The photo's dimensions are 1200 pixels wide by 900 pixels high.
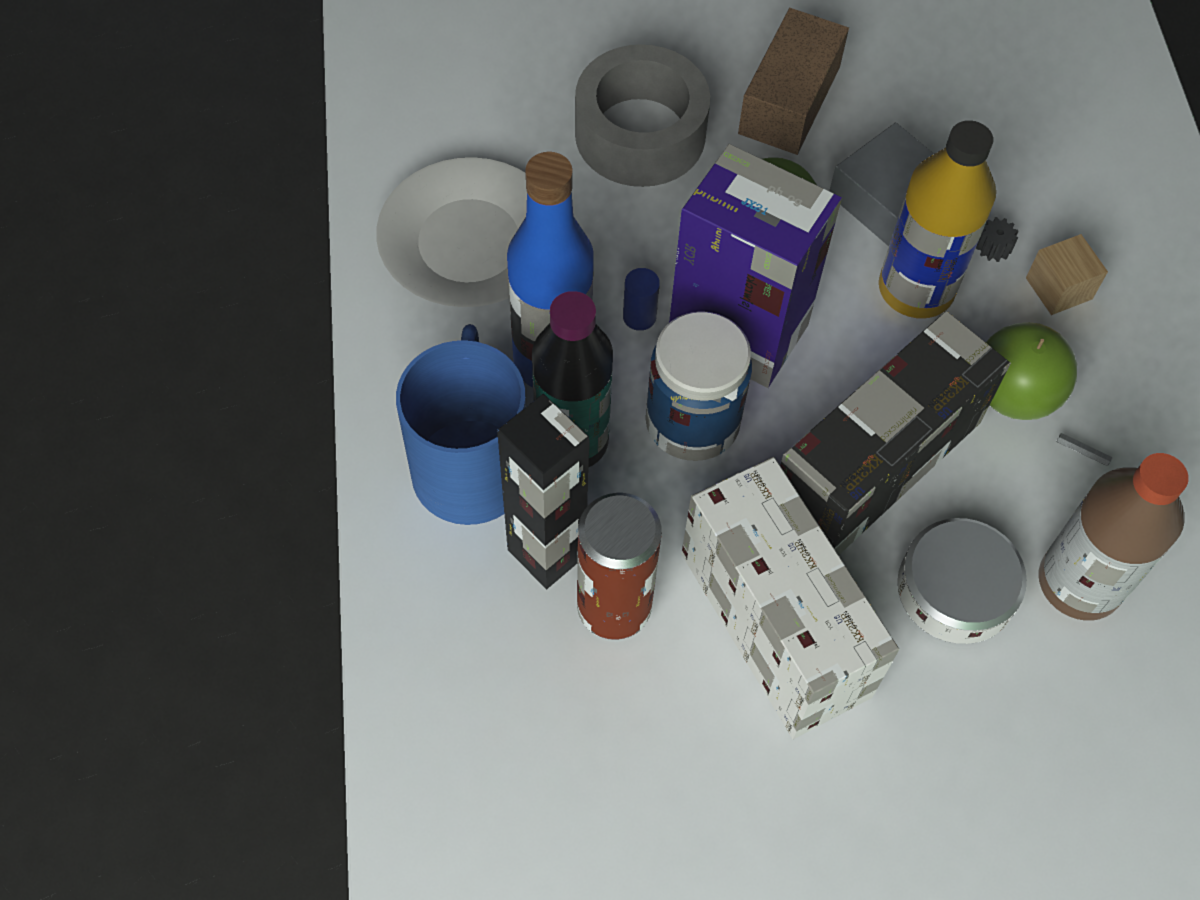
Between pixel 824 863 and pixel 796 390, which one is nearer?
pixel 824 863

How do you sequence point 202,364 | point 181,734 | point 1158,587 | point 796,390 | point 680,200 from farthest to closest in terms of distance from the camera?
point 202,364 > point 181,734 > point 680,200 > point 796,390 > point 1158,587

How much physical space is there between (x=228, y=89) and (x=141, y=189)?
8.61 inches

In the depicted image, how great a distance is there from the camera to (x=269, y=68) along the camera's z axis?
2320mm

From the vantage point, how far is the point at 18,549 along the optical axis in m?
1.94

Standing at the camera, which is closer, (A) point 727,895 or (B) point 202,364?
(A) point 727,895

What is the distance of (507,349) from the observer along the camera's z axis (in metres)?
1.17

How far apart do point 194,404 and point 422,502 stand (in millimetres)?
1040

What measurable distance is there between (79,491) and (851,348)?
1.20m

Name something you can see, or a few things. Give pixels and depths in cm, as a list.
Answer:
- cylinder (640, 299): 113.6 cm
- bottle (545, 255): 100.6 cm

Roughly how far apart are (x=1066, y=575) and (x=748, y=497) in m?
0.23

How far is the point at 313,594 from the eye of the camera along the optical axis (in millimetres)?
1917

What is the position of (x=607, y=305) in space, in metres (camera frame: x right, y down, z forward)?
(0.006, -0.114, 1.186)

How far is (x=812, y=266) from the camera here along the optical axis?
41.87 inches

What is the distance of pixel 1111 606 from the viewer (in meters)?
1.05

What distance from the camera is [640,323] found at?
1.17 m

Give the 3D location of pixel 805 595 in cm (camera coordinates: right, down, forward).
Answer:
(13.2, 9.4, 96.8)

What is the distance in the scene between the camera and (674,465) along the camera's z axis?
1.12m
